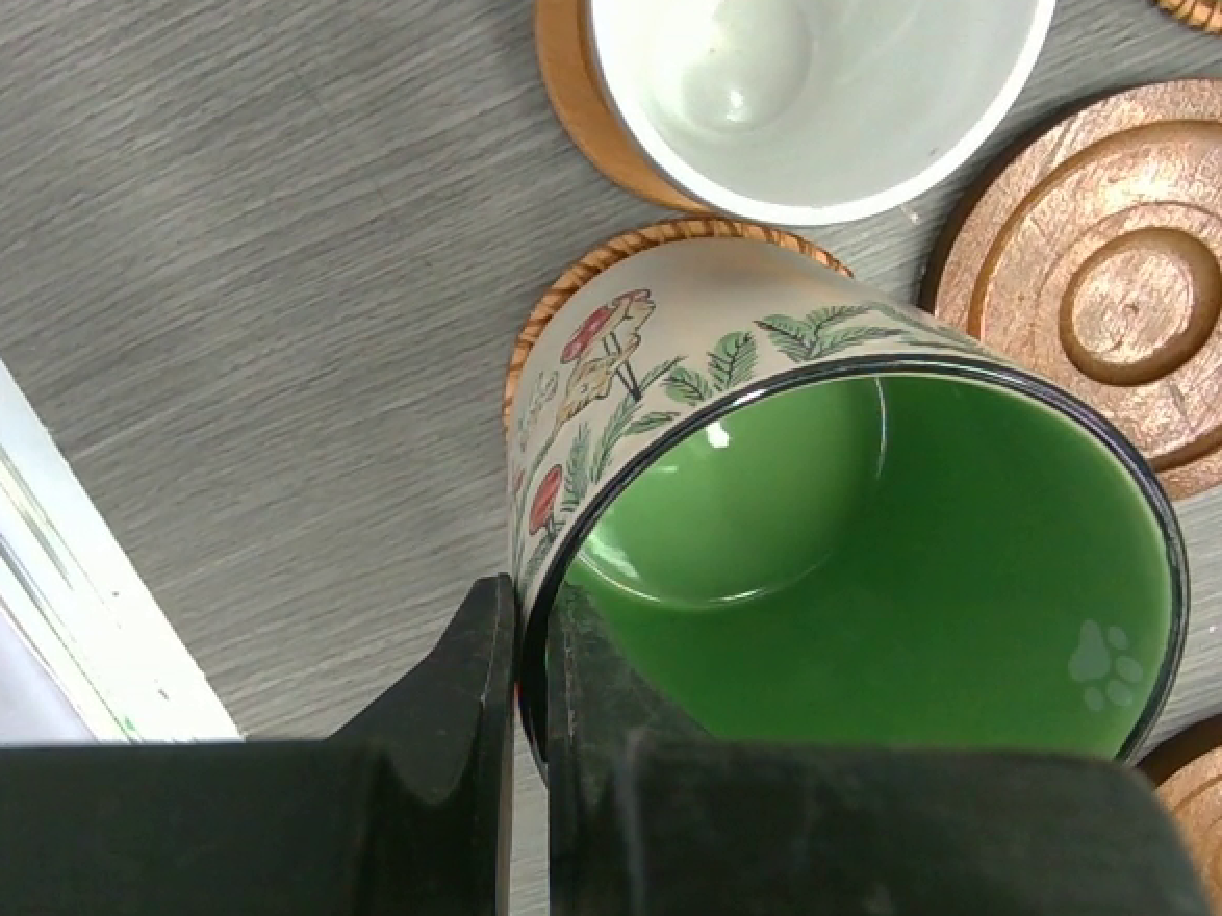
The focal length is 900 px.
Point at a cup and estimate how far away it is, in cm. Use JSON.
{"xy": [804, 98], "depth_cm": 20.3}
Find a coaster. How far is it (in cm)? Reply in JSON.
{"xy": [1152, 265], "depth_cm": 22.8}
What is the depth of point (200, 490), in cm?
26.4
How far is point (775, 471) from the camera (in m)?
0.203
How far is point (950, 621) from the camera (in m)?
0.173
